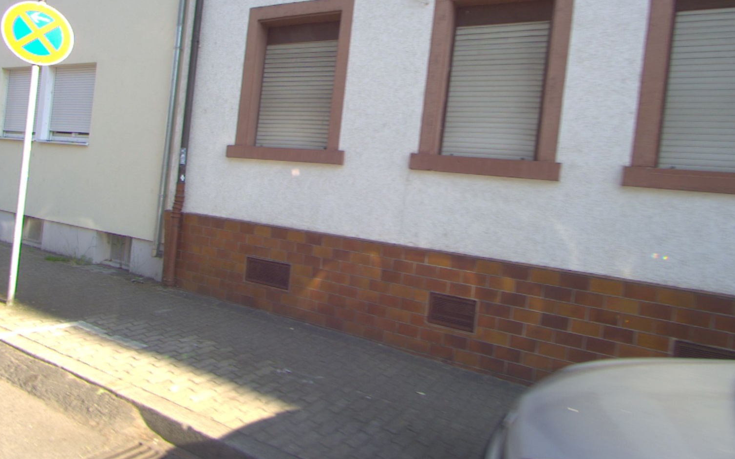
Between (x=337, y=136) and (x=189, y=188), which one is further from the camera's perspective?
(x=189, y=188)

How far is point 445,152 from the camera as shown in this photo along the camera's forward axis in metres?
4.94

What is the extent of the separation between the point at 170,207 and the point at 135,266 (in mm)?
1166

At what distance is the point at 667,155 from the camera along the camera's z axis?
407 cm

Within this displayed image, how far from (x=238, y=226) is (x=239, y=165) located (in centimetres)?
75

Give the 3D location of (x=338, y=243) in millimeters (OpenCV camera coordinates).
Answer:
(-316, 149, 5270)

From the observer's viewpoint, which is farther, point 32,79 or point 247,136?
point 32,79

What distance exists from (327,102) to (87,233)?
4.73m

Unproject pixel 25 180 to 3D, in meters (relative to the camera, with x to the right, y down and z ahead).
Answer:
(-6.06, -0.84, 8.40)

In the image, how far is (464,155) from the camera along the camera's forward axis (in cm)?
484

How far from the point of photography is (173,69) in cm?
654

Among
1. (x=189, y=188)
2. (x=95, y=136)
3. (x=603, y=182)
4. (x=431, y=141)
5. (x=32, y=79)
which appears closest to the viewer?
(x=603, y=182)

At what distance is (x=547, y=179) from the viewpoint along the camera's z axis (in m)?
4.32

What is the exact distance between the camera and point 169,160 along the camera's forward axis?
6.68 meters

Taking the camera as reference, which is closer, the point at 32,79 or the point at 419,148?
the point at 419,148

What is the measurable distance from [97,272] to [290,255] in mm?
3404

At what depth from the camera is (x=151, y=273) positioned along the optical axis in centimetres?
691

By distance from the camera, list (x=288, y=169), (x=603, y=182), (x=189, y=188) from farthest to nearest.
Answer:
(x=189, y=188) → (x=288, y=169) → (x=603, y=182)

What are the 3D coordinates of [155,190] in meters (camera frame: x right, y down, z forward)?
(-3.08, -0.55, 6.92)

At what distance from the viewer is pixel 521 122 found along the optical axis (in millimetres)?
4611

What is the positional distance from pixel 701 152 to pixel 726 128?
0.83ft

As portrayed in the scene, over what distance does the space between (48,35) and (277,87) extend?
2434mm

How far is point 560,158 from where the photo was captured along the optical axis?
433 cm
